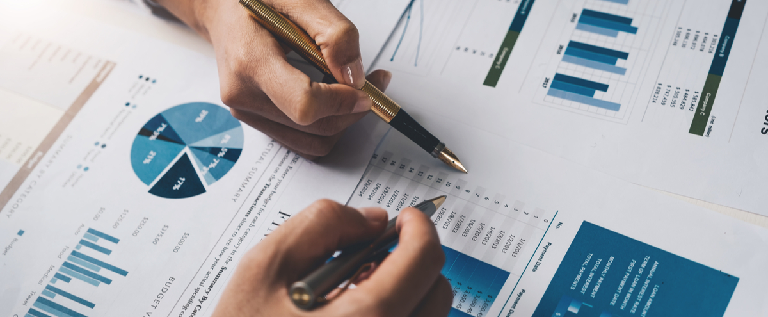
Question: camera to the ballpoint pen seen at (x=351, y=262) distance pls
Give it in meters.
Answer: Roughly 0.387 meters.

